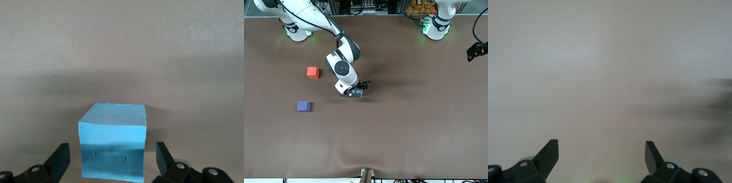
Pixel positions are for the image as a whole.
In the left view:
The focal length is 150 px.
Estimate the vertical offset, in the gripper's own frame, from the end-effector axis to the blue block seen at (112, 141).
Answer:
2.1 cm up
